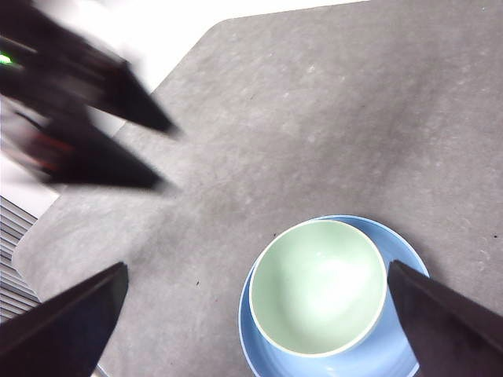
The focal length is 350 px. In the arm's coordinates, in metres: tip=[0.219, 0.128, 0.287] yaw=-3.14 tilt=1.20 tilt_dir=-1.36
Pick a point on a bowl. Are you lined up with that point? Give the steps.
Bowl: pixel (318, 287)
Where the gripper would land if lowered vertically: below the picture
Gap right in the picture ≈ -0.052 m
Gap up in the picture ≈ 0.129 m
Picture right, in the arm's axes = (cos(yaw), sin(yaw)) = (cos(-3.14), sin(-3.14)) = (-1.000, -0.002)
Picture up, in the arm's axes = (-sin(yaw), cos(yaw)) = (0.002, -1.000)
Move = gap right · picture right + gap up · picture up = -0.052 · (-1.000, -0.002) + 0.129 · (0.002, -1.000) = (0.052, -0.129) m
Target = tip + move = (0.219, 0.128) + (0.052, -0.129) = (0.271, -0.001) m
Distance to move = √(0.052² + (-0.129)²) = 0.139 m
Lined up (within 0.02 m)? 0.139 ≥ 0.02, so no
